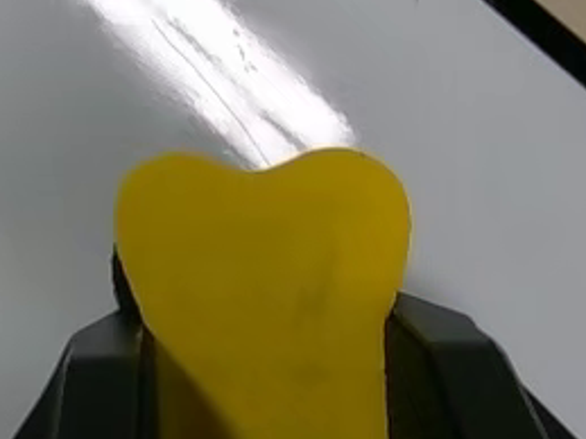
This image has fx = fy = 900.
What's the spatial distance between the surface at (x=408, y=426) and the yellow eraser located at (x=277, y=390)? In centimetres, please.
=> 1.4 centimetres
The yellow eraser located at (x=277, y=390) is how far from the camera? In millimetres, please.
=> 90 millimetres
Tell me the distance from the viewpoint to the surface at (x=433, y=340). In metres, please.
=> 0.083 metres
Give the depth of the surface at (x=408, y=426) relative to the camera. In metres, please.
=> 0.084 metres
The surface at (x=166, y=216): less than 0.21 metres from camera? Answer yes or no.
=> yes
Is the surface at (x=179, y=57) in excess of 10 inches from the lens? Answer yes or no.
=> no
